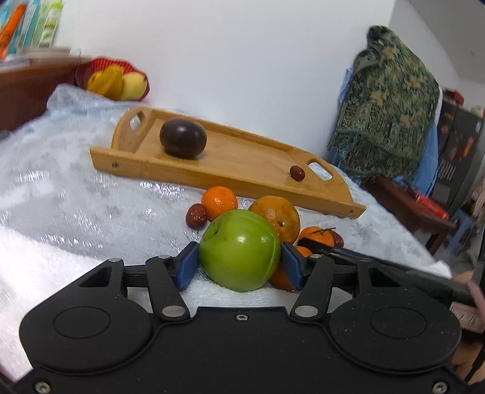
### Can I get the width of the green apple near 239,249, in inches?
Maybe 2.1 inches.

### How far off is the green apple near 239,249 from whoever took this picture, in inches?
Depth: 5.2 inches.

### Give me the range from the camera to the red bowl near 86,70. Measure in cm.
Depth: 43.2 centimetres.

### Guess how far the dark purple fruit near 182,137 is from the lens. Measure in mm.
Maybe 276 millimetres.

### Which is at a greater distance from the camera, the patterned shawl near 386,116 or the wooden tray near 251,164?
The patterned shawl is further.

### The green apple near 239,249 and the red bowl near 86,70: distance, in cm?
~62.0 centimetres

